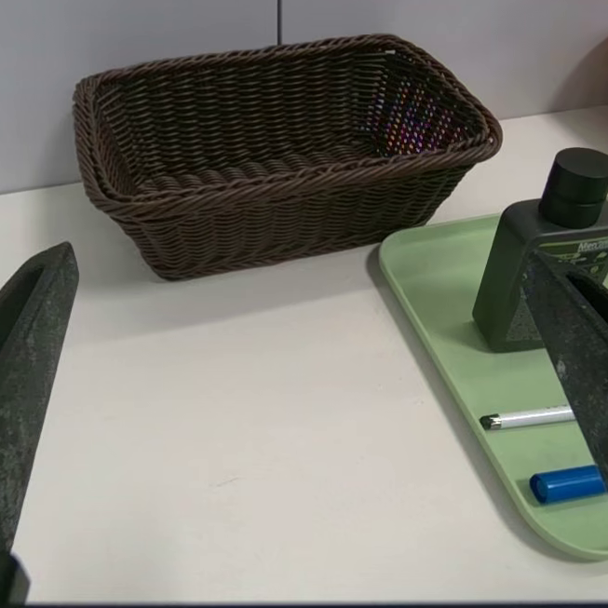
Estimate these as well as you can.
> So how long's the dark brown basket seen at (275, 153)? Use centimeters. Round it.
29 cm
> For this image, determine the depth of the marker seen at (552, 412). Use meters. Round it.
0.36 m
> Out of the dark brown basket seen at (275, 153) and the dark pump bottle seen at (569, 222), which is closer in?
the dark pump bottle
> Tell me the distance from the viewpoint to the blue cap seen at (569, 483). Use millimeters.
314 mm
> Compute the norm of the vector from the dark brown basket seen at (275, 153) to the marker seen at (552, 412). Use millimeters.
334 mm
